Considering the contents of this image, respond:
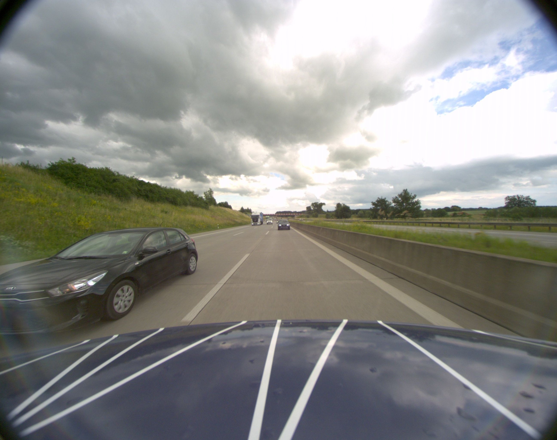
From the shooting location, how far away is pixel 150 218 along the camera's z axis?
29446 millimetres

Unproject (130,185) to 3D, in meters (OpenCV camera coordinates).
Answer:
(-25.64, -6.28, 33.59)

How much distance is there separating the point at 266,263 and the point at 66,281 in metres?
5.28

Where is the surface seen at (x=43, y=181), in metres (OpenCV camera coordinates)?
(-28.46, -4.94, 23.59)

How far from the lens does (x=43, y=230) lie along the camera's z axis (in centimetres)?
1455

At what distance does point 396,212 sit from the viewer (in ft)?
177

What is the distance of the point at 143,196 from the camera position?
126 feet

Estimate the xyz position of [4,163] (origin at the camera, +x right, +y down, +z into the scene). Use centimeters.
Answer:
(-3096, -659, 2205)

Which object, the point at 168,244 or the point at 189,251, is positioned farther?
the point at 189,251

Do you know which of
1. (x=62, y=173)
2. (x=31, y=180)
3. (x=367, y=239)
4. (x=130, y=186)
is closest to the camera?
(x=367, y=239)

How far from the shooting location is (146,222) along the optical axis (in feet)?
86.6

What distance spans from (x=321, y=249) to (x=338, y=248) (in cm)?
99

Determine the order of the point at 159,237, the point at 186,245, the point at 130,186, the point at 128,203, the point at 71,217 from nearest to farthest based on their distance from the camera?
the point at 159,237 < the point at 186,245 < the point at 71,217 < the point at 128,203 < the point at 130,186

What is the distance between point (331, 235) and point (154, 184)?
46661 mm

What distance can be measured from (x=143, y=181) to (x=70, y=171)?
13.6m

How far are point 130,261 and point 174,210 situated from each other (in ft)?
142

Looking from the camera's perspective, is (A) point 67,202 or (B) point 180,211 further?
(B) point 180,211

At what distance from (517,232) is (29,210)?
136 feet

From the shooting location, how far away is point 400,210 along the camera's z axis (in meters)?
53.2

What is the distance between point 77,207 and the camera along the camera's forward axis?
843 inches

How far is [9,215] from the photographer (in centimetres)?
1402

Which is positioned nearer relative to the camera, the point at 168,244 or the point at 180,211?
the point at 168,244

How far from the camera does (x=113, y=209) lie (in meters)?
24.5
